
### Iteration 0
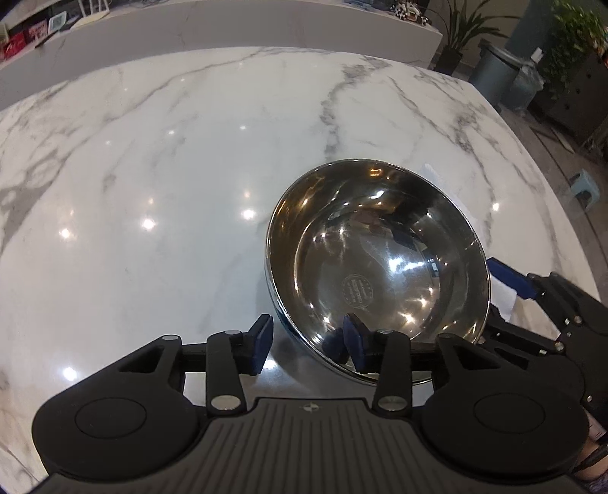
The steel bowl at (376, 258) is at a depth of 169 mm.
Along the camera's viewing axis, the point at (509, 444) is 37 mm out.
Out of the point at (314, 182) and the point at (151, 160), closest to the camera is the point at (314, 182).
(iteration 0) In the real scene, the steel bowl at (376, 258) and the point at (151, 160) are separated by 218 mm, point to point.

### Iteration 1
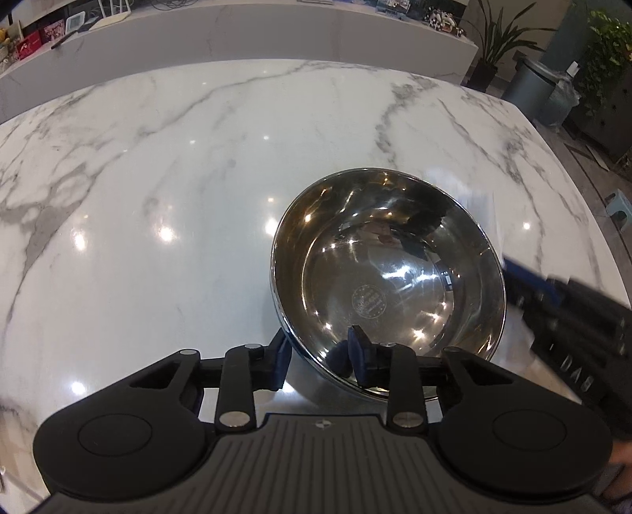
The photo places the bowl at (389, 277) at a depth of 174 mm.
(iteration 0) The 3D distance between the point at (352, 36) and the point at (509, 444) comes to 1554 mm.
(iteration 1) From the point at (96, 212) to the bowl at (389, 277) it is 250 mm.
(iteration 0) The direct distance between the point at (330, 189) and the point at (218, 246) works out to 96 mm.
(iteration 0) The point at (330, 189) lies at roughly 158 mm from the camera.
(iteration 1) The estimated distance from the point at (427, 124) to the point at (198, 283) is 331 mm.
